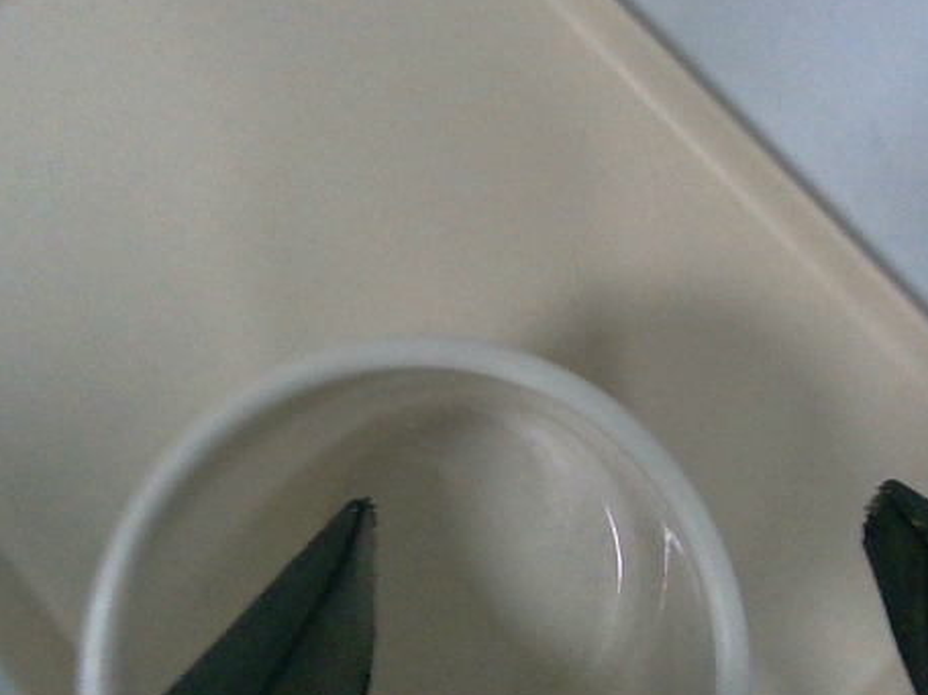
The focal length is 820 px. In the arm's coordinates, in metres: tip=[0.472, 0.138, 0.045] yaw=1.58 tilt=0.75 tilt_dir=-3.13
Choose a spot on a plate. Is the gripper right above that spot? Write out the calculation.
Plate: pixel (258, 133)
Spot straight below the gripper: (546, 509)
Error right in the picture ~ -0.082 m
Error up in the picture ~ 0.102 m
Picture right, in the arm's axes = (cos(yaw), sin(yaw)) = (cos(1.58), sin(1.58)) = (-0.009, 1.000)
Picture up, in the arm's axes = (-sin(yaw), cos(yaw)) = (-1.000, -0.009)
Move = error right * picture right + error up * picture up = -0.082 * (-0.009, 1.000) + 0.102 * (-1.000, -0.009) = (-0.101, -0.083) m
Goal = tip + move = (0.472, 0.138) + (-0.101, -0.083) = (0.371, 0.055) m
Length of the move = sqrt((-0.101)**2 + (-0.083)**2) = 0.131 m
Lined up (within 0.02 m)? 0.131 >= 0.02, so no
